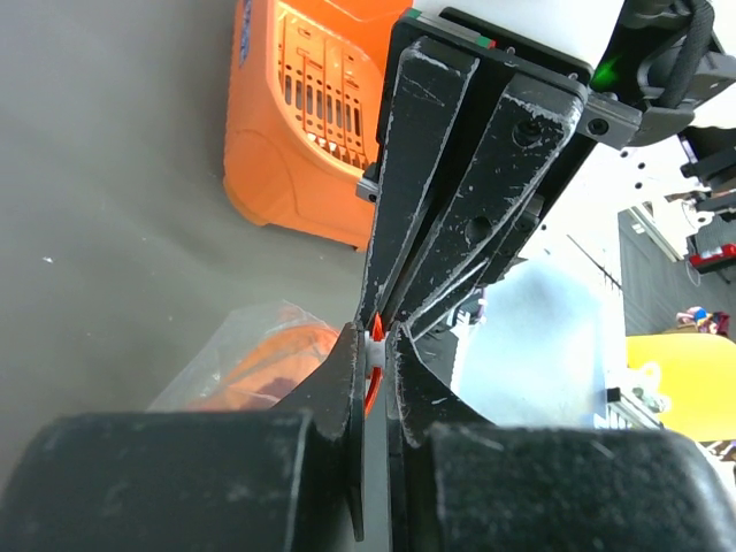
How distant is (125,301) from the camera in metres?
0.394

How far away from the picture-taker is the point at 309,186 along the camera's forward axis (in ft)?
1.354

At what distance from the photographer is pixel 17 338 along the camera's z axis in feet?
1.109

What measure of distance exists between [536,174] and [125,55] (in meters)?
0.507

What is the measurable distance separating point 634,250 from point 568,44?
3833mm

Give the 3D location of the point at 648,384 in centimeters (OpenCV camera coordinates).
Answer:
(91.6, 36.0, 148.6)

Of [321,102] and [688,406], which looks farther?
[688,406]

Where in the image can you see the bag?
(247, 368)

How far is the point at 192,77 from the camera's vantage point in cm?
51.6

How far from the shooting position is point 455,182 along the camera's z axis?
0.144 meters

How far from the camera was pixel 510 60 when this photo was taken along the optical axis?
0.128 m

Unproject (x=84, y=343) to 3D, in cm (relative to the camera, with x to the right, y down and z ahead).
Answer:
(-23.7, 5.4, 36.5)

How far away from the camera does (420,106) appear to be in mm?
132

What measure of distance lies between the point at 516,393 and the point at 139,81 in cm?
65.2

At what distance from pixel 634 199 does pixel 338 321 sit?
34.2cm

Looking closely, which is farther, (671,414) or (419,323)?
(671,414)

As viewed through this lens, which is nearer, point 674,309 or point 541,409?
point 541,409

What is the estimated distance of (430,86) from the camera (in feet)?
0.418
